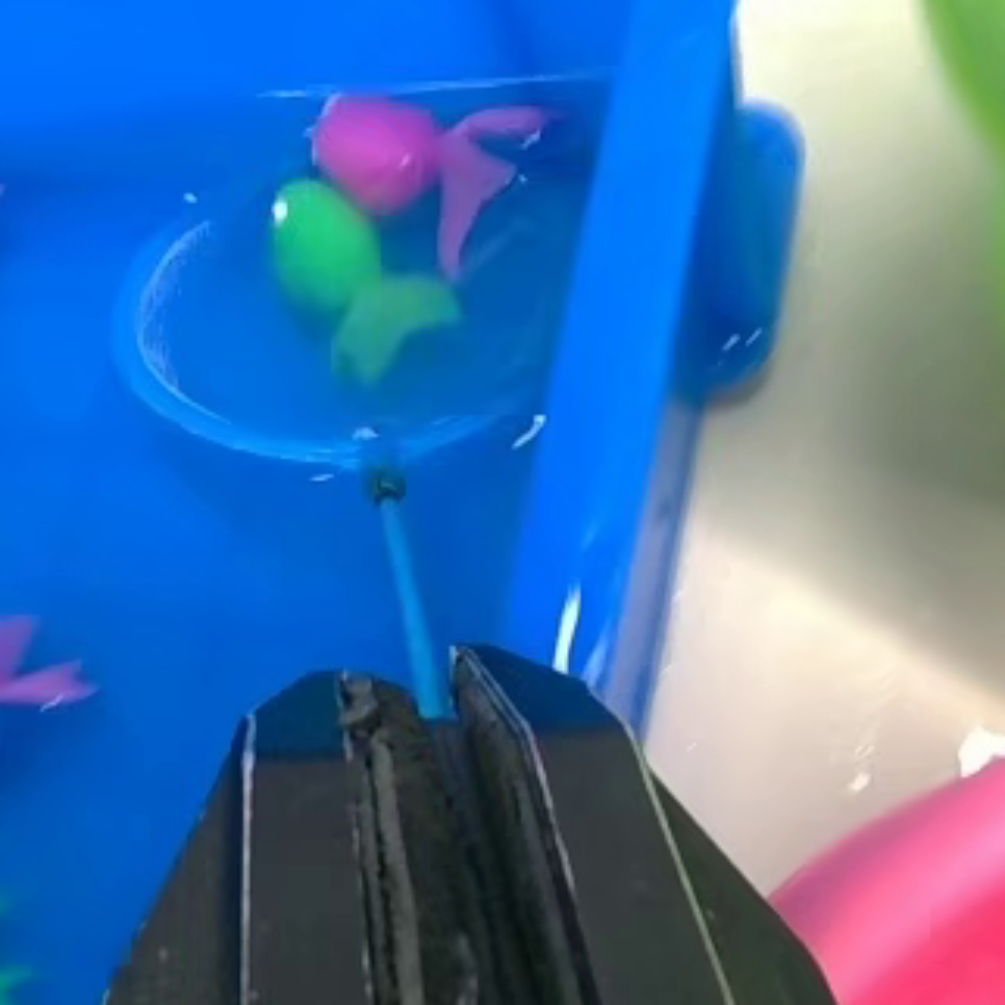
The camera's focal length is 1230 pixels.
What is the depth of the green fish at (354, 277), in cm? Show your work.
Actual span ~ 3.2 cm
Opposite edges: (287, 189), (404, 343)
Span in pixels = sqrt((404 - 287)**2 + (343 - 189)**2) = 193 px
Distance = focal length * actual span / span in pixels = 1230 * 3.2 / 193 = 20.4 cm
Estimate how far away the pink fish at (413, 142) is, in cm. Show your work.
Actual span ~ 3.1 cm
Opposite edges: (338, 97), (496, 193)
Span in pixels = sqrt((496 - 338)**2 + (193 - 97)**2) = 185 px
Distance = focal length * actual span / span in pixels = 1230 * 3.1 / 185 = 20.6 cm
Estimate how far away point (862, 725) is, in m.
0.169
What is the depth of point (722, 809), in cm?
17.2
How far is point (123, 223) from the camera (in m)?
0.221
